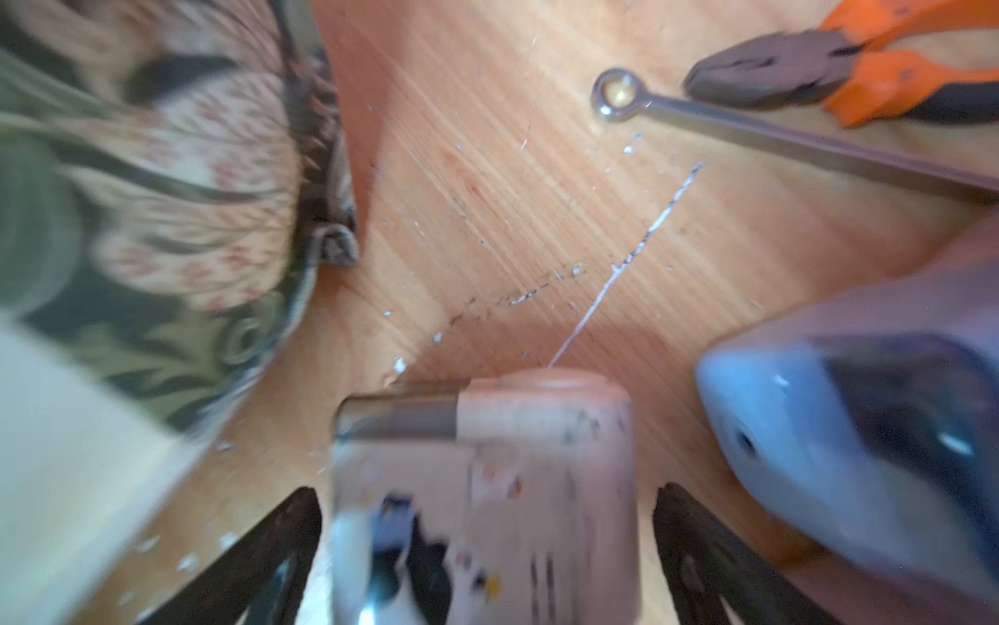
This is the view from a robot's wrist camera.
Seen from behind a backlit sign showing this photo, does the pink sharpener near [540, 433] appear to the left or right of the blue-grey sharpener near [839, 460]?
right
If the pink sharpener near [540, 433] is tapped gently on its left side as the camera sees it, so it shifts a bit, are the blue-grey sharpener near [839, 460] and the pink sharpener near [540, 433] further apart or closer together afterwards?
closer together
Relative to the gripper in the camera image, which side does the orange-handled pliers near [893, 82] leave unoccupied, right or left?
left
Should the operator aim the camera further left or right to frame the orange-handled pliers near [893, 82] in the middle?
right
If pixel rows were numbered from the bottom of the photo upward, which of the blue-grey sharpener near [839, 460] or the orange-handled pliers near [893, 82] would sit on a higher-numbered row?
the orange-handled pliers
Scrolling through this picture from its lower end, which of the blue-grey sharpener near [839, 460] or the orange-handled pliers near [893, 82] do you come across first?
the blue-grey sharpener
